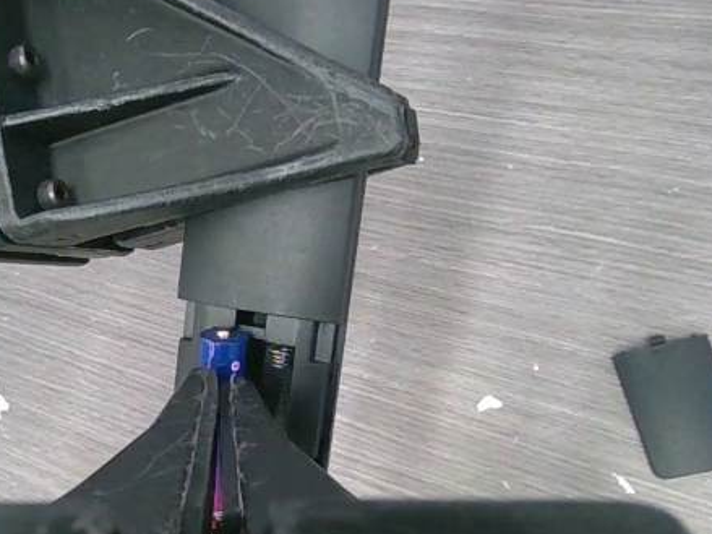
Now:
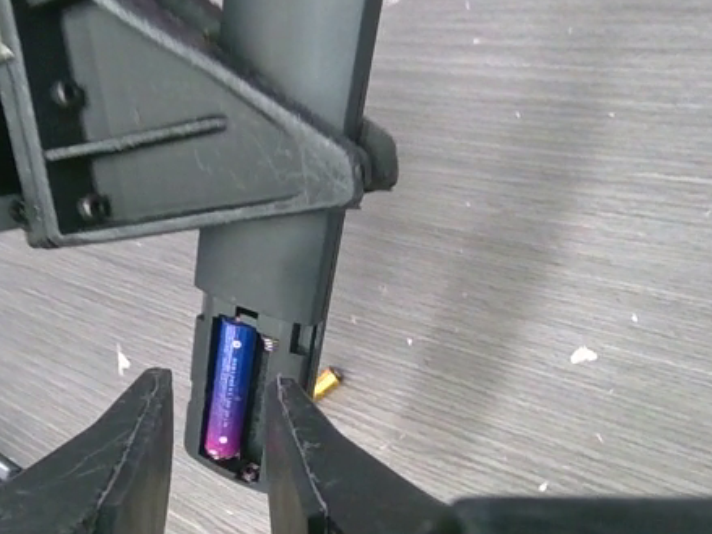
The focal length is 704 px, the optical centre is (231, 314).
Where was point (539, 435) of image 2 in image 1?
[449, 483]
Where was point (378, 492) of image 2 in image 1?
on the gripper
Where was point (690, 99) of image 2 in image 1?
[580, 157]
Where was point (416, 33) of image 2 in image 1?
hidden
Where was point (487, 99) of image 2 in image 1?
hidden
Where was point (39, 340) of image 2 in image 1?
out of view
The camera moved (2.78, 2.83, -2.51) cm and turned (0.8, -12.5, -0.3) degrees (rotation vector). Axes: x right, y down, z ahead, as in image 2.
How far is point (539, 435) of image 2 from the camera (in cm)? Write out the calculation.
In image 1: (449, 483)
Lens distortion: small
With the camera's turn undone = (449, 483) rotated by (-0.8, 12.5, 0.3) degrees = (633, 513)
Disparity in x = 633 - 539 = 94 px
Pixels from centre = 633 - 231 = 402 px
Depth = (focal length × move right - pixels from centre × move ahead) / disparity = (704 × 2.78 - 402 × (-2.51)) / 94 = (1957.12 - (-1009.02)) / 94 = 2966.14 / 94 = 31.6 cm
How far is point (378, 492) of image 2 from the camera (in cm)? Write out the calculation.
In image 1: it moves with the camera, so can't triangulate
Depth by eye ≈ 8.4 cm
